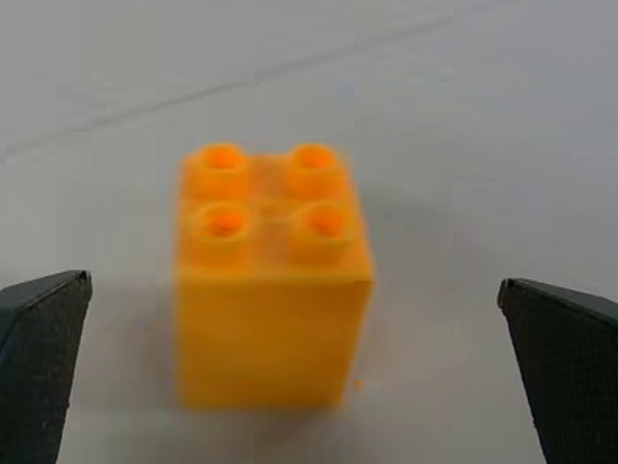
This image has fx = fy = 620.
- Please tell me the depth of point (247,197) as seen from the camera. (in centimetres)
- About 11.1 centimetres.
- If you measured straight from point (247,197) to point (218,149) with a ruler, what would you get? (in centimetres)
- About 1.3 centimetres.
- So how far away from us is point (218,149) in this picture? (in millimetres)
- About 118 millimetres.
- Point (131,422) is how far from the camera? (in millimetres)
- About 105 millimetres.
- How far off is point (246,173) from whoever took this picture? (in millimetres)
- About 115 millimetres.
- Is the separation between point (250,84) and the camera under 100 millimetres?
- No.
